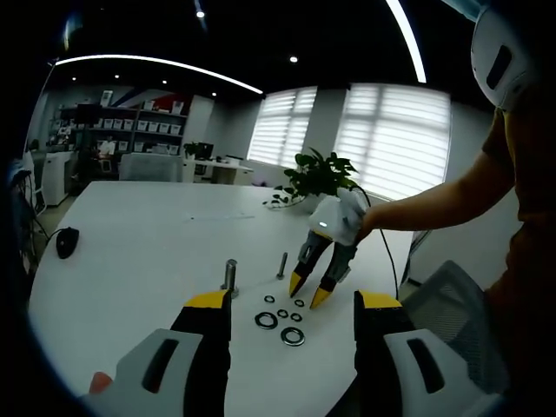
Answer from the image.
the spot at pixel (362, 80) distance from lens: 2022 mm
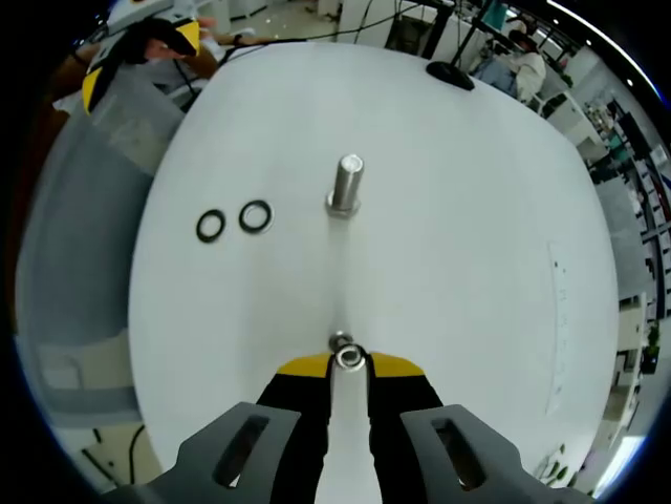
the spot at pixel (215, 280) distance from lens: 179 mm
